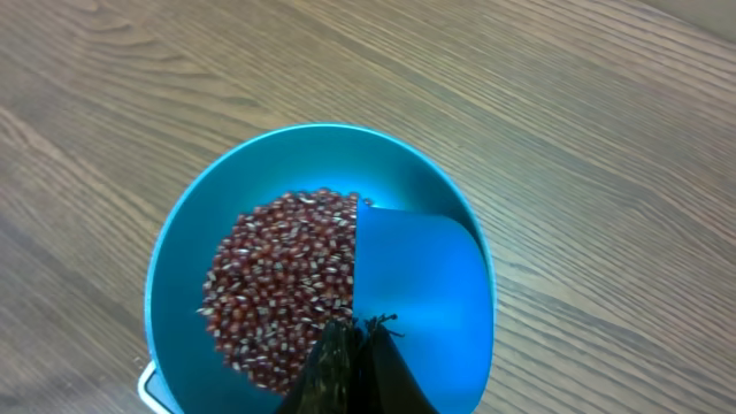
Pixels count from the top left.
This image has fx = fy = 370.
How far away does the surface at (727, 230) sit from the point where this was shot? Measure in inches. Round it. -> ~11 in
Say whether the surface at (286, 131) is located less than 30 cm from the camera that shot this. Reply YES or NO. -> YES
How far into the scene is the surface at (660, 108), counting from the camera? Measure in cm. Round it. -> ~29 cm
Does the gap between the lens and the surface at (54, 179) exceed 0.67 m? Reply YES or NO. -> NO
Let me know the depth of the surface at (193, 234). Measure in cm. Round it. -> ~20 cm
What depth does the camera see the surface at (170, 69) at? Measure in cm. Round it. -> ~32 cm
